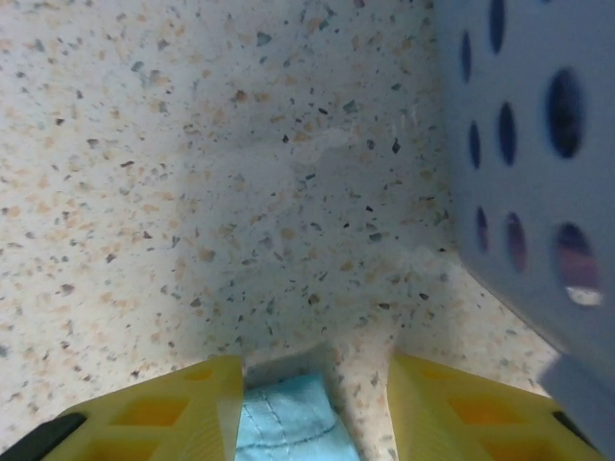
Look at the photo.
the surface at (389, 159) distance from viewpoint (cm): 8.9
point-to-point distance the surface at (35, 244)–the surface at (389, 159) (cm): 9.6
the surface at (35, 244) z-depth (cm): 10.0
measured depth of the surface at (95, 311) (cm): 10.1
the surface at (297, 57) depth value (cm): 8.8
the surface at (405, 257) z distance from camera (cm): 9.2
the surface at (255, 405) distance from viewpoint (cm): 9.7
